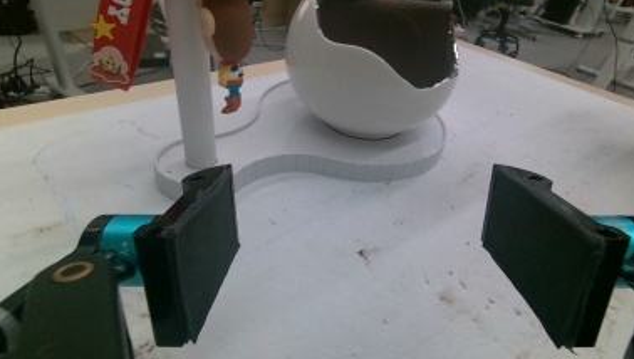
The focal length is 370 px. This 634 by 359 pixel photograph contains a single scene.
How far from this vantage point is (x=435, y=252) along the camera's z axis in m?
0.221

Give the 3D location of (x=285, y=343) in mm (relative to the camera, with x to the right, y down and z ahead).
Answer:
(-14, 75, 165)

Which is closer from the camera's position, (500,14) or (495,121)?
(495,121)

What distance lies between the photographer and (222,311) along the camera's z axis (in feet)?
0.573

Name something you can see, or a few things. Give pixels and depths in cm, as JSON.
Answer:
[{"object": "red strap", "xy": [123, 29], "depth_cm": 16.7}]

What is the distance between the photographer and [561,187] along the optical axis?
29.8 centimetres

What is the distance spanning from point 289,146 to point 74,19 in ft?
7.281

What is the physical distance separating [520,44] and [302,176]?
3640mm

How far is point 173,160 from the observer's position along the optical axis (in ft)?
0.810

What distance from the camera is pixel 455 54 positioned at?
11.05 inches

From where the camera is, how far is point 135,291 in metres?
0.178

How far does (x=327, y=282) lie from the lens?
195 millimetres

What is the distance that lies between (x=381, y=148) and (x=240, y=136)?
4.34 inches

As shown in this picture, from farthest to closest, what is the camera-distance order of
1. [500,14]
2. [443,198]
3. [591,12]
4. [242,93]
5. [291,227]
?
[591,12]
[500,14]
[242,93]
[443,198]
[291,227]

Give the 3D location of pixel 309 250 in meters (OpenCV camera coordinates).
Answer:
(-0.004, 0.042, 0.212)

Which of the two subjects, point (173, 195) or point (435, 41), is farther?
point (435, 41)

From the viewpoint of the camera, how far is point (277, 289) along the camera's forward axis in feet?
0.616

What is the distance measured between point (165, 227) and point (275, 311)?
117 millimetres
